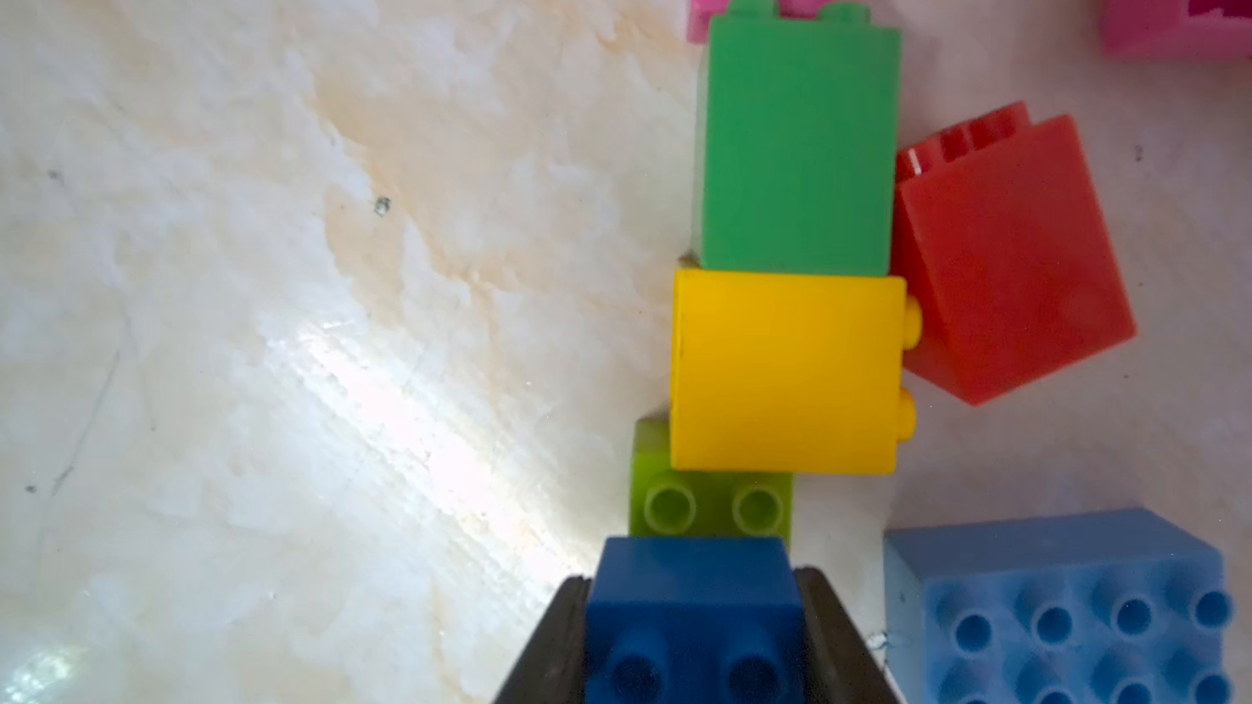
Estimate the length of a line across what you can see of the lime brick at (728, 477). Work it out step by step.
True size ≈ 3.0 cm
Endpoints: (631, 474), (792, 480)
Size in the image = √((792 − 631)² + (480 − 474)²) = 161 px
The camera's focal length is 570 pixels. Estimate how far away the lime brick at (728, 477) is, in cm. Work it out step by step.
Depth = focal length × true size / size in the image = 570 × 3.0 / 161 = 10.6 cm
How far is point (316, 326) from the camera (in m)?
0.122
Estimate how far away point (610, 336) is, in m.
0.125
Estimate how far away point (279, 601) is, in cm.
12.5
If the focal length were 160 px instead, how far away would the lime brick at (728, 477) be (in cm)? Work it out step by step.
Depth = focal length × true size / size in the image = 160 × 3.0 / 161 = 3.0 cm
